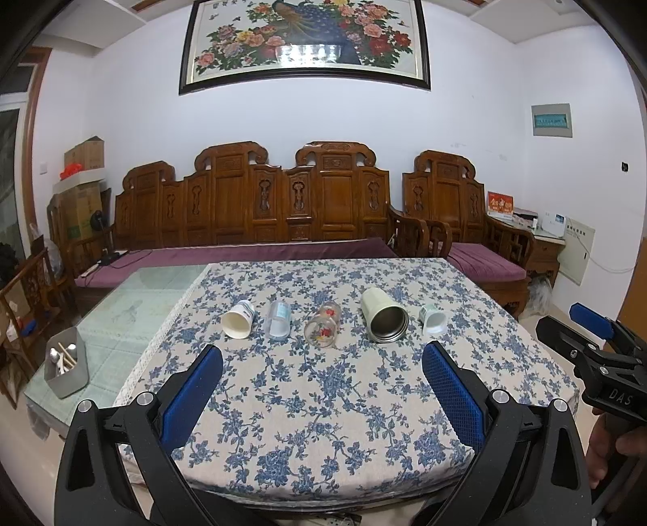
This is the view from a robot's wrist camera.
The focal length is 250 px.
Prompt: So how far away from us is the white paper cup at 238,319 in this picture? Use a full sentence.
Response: The distance from the camera to the white paper cup at 238,319 is 52 centimetres.

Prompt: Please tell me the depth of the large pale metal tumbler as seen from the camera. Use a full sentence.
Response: From the lens, the large pale metal tumbler is about 52 centimetres away.

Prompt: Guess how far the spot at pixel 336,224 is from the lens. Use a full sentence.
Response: As far as I can tell, the spot at pixel 336,224 is 159 centimetres from the camera.

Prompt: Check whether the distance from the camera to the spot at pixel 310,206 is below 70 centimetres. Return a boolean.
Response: False

